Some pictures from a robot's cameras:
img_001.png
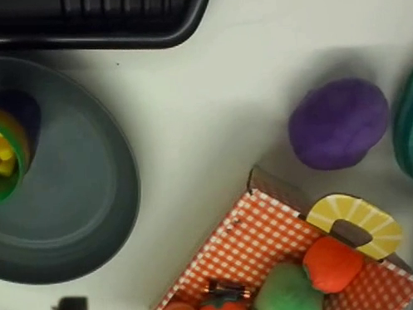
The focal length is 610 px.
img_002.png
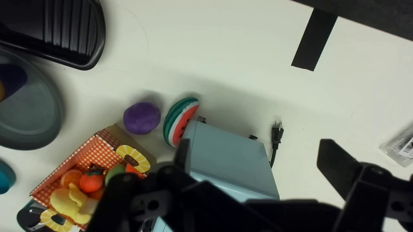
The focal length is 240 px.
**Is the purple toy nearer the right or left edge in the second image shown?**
Left.

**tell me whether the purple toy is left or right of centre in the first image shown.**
Right.

